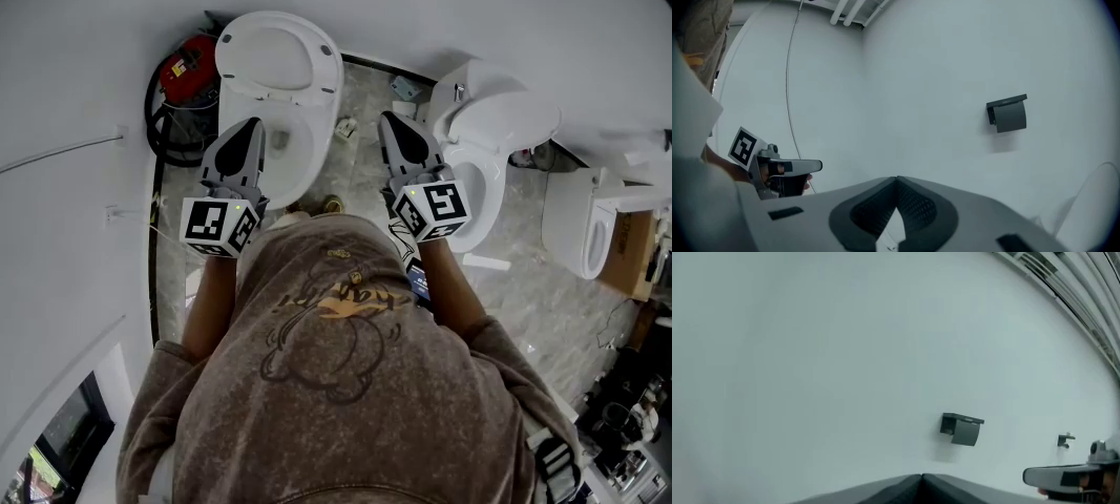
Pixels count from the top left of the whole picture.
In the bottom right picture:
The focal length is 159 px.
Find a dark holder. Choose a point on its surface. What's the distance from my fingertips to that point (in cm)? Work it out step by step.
Where the fingertips would meet: pixel (929, 470), depth: about 11.0 cm
Dark holder: pixel (961, 428), depth: about 67.1 cm
Forward = object depth - fingertip depth = 67.1 - 11.0 = 56.1 cm
Right of the fingertips: about 17.7 cm
Down from the fingertips: about 8.2 cm
Distance = sqrt(forward^2 + right^2 + down^2) = sqrt(56.1^2 + 17.7^2 + 8.2^2) = 59.4 cm
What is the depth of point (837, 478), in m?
0.590
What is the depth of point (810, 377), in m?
0.592
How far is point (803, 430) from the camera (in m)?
0.568
